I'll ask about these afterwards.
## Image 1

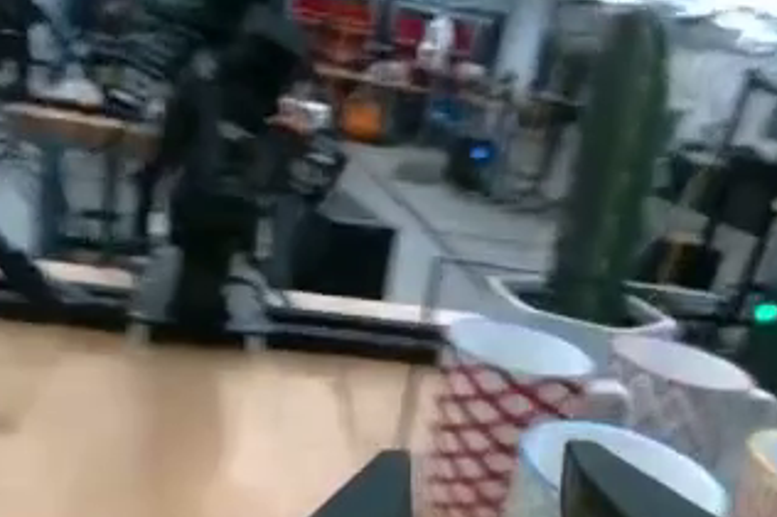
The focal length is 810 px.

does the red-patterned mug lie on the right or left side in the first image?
Right.

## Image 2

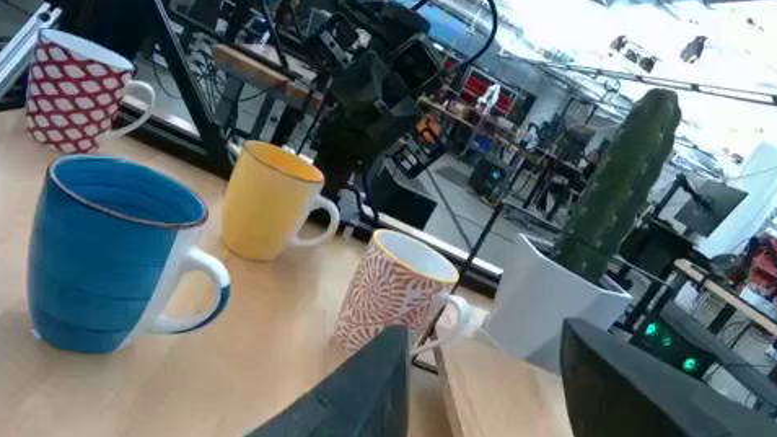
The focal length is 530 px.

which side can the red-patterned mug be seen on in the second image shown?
Left.

